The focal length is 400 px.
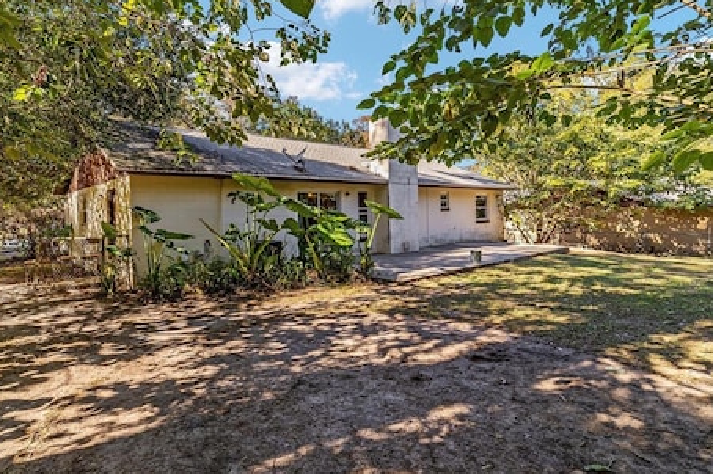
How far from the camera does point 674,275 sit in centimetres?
1263

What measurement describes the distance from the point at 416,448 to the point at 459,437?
0.40 metres

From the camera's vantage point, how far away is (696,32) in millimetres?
3237

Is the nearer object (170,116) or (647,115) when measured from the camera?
(647,115)

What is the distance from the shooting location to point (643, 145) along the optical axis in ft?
55.5

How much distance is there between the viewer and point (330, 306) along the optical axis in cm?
828

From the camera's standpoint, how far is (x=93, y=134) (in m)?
8.53

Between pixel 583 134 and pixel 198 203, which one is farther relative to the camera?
pixel 583 134

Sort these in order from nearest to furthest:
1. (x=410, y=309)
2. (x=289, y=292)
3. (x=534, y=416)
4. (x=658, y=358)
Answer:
(x=534, y=416) → (x=658, y=358) → (x=410, y=309) → (x=289, y=292)

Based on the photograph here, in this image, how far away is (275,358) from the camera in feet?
17.5

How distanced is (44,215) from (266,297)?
15.0 m

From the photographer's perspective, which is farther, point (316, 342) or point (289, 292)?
point (289, 292)

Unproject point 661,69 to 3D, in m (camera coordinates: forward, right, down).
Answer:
(2.97, 2.04, -1.15)

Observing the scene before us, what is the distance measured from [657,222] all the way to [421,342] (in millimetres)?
18420

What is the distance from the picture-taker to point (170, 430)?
3510 millimetres

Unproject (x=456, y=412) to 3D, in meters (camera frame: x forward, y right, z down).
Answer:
(4.04, 0.89, 1.62)

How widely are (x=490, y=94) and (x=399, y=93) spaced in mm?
514

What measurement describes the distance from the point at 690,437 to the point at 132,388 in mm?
5209

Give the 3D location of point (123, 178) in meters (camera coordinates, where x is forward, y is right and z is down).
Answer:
(9.82, -6.20, -1.57)

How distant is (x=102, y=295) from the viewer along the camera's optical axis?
9.07 meters

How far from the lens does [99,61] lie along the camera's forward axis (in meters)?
3.43

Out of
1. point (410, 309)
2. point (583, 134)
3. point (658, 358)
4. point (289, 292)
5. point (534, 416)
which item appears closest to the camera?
point (534, 416)

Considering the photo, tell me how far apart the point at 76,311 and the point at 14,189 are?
537cm
